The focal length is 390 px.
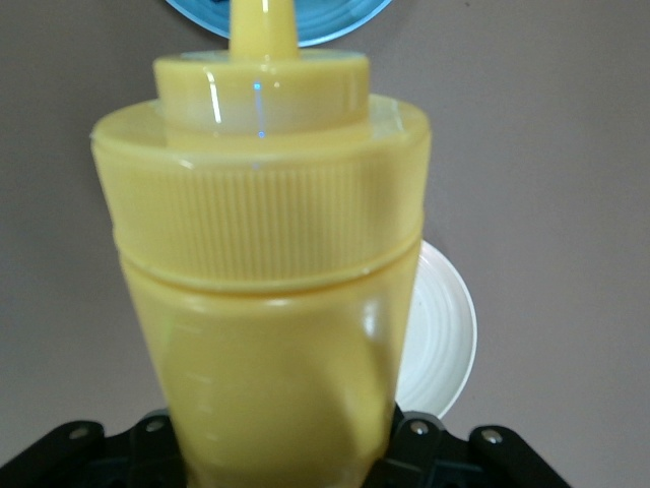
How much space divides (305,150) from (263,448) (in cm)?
7.2

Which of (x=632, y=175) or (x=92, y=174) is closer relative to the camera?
(x=92, y=174)

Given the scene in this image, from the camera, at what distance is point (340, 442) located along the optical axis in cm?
10.3

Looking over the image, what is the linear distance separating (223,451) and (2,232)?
0.912ft

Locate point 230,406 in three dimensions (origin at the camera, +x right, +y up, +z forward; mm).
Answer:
(-23, -37, 90)

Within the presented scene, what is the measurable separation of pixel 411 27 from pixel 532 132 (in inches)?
4.73

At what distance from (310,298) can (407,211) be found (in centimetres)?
3.8

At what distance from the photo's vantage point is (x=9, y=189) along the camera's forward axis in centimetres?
26.8

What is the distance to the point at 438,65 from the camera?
0.277 metres

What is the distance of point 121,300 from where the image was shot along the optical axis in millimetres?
295

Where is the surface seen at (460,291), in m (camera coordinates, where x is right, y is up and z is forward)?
(0.102, -0.035, 0.300)

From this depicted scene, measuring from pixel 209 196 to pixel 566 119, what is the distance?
1.017ft

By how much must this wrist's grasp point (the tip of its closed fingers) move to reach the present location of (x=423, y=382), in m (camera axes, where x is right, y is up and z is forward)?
(0.091, -0.055, 0.165)

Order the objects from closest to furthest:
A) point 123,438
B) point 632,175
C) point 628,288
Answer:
1. point 123,438
2. point 632,175
3. point 628,288

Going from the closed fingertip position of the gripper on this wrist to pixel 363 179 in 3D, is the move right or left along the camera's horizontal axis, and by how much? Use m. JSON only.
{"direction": "right", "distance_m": 0.019}

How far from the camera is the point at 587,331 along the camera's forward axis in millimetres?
346

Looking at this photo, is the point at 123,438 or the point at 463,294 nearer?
the point at 123,438

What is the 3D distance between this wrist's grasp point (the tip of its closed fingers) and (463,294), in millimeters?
180

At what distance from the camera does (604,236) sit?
1.066 ft

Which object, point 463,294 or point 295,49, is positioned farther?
point 463,294

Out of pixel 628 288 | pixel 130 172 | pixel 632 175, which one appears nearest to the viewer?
pixel 130 172

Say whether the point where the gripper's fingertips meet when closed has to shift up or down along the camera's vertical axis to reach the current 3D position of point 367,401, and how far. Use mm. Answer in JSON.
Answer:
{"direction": "up", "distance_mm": 18}

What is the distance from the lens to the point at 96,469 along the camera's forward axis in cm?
9.8

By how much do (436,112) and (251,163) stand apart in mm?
238

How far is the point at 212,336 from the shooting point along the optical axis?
0.086 metres

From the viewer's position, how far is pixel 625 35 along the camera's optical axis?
286mm

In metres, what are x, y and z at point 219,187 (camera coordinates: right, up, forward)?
(-0.022, 0.012, 0.081)
